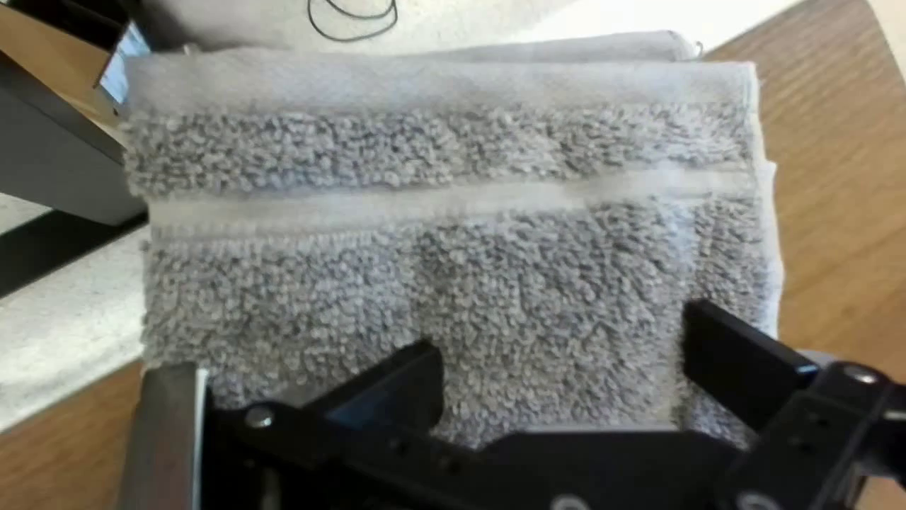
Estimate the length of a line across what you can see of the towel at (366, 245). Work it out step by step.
Physical size ≈ 15.5 cm
Endpoints: (145, 250), (776, 236)
Size in the image = √((776 - 145)² + (250 - 236)²) = 631 px
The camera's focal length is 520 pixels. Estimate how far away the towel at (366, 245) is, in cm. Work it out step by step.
Distance = focal length × physical size / size in the image = 520 × 15.5 / 631 = 12.8 cm
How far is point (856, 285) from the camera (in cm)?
17.7
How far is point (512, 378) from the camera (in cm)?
13.1
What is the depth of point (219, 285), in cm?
11.5
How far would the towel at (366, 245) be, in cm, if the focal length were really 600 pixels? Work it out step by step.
Distance = focal length × physical size / size in the image = 600 × 15.5 / 631 = 14.7 cm
